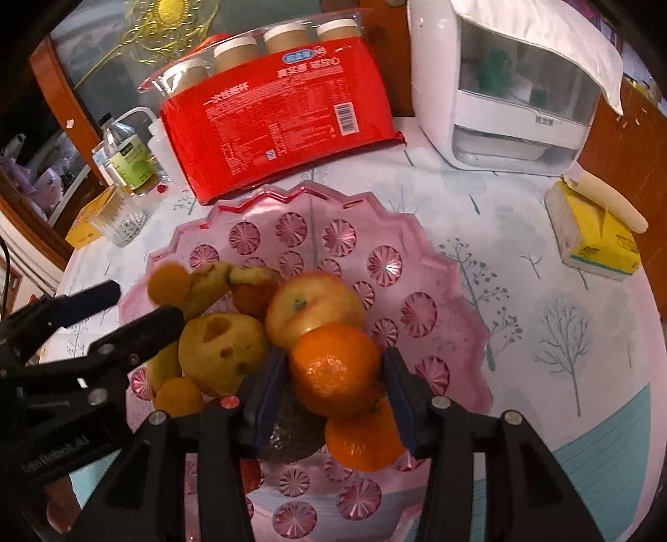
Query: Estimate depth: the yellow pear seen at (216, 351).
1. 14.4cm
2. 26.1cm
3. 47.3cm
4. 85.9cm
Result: 1
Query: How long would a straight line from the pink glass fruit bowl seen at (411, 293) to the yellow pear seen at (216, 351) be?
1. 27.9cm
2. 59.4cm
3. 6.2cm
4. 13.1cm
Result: 4
